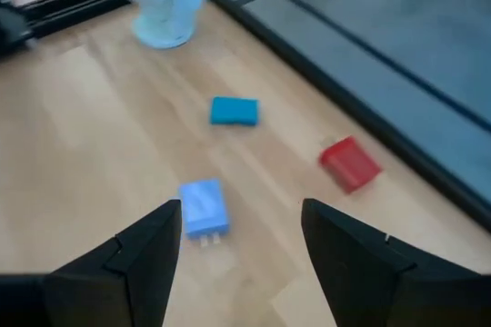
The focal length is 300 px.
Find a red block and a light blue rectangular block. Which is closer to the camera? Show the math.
Red block: pixel (347, 163), depth: about 34.1 cm
Light blue rectangular block: pixel (205, 219), depth: about 30.6 cm
Compare the depths: 30.6 < 34.1
Answer: light blue rectangular block
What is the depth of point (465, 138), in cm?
141.0
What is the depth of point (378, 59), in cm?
169.8
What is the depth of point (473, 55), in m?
1.707
